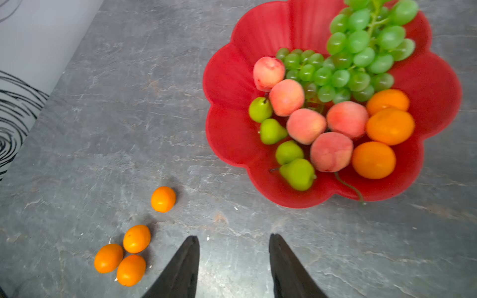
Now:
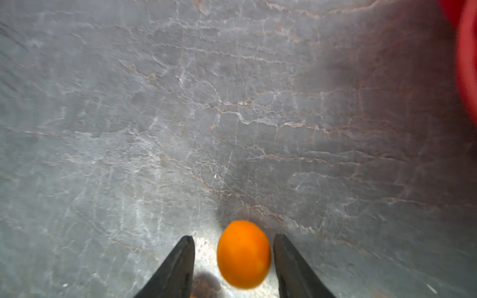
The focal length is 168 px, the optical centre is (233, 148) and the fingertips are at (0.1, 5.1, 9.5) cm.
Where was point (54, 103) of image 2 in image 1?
[84, 140]
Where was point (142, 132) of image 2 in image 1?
[127, 152]
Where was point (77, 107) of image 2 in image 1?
[96, 141]
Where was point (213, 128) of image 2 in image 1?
[159, 148]
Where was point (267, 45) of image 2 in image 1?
[183, 111]
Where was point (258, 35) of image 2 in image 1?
[179, 107]
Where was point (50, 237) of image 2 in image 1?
[75, 210]
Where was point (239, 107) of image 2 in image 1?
[170, 138]
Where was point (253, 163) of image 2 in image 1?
[174, 163]
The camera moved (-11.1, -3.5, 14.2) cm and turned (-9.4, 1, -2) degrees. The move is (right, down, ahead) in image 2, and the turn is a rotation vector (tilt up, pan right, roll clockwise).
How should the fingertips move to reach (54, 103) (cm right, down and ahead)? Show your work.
Match in image 1: (84, 140)
Lens distortion: small
With the camera's turn undone = (84, 140) rotated by (9.4, -1, 2) degrees = (76, 106)
Disparity in x = 76 - 54 = 22 px
Pixels from centre = 76 - 233 = -157 px
Depth = (focal length * move right - pixels from centre * move ahead) / disparity = (168 * (-11.1) - (-157) * 14.2) / 22 = (-1864.8 - (-2229.4)) / 22 = 364.6 / 22 = 16.6 cm
Right of the camera: about -17.9 cm
Down from the camera: about -4.2 cm
Offset = (right, down, depth) - fingertips = (-17.9, -4.2, 16.6) - (0.1, 5.1, 9.5) = (-18.0, -9.3, 7.1) cm
Between the fingers? no
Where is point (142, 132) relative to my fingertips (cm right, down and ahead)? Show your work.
Match in image 1: (127, 152)
Lens distortion: small
With the camera's turn undone = (127, 152) rotated by (9.4, -1, 2) degrees = (122, 120)
Disparity in x = 122 - 142 = -20 px
Pixels from centre = 122 - 233 = -111 px
Depth = (focal length * move right - pixels from centre * move ahead) / disparity = (168 * (-11.1) - (-111) * 14.2) / (-20) = (-1864.8 - (-1576.2)) / (-20) = -288.6 / (-20) = 14.4 cm
Right of the camera = (x - centre x) * depth / focal length = (142 - 233) * 14.4 / 168 = -7.8 cm
Down from the camera = (y - centre y) * depth / focal length = (132 - 148) * 14.4 / 168 = -1.4 cm
Offset = (right, down, depth) - fingertips = (-7.8, -1.4, 14.4) - (0.1, 5.1, 9.5) = (-7.9, -6.5, 4.9) cm
Between the fingers? no
